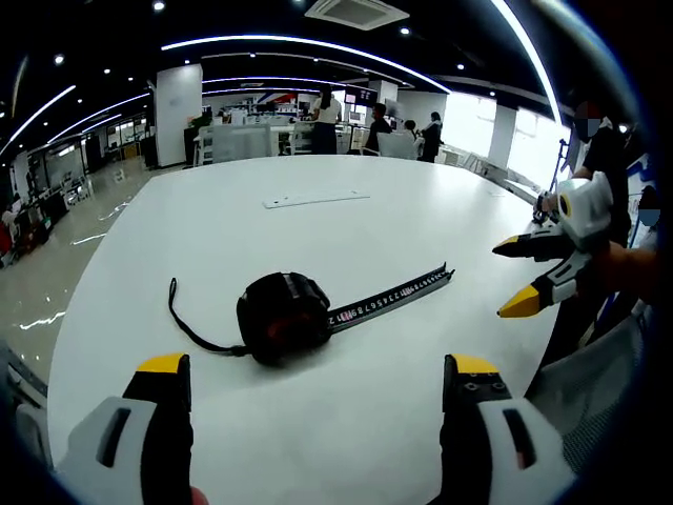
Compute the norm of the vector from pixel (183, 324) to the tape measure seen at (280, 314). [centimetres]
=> Around 14.6 centimetres
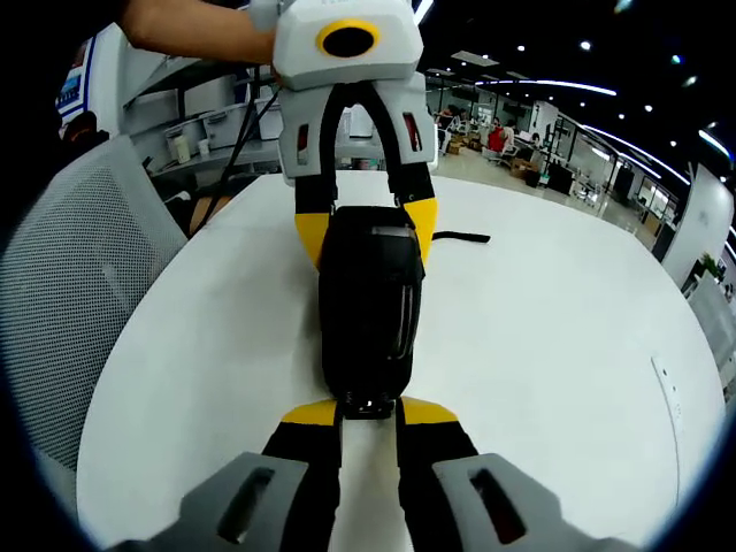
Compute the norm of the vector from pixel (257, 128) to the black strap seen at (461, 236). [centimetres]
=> Around 134.9 centimetres
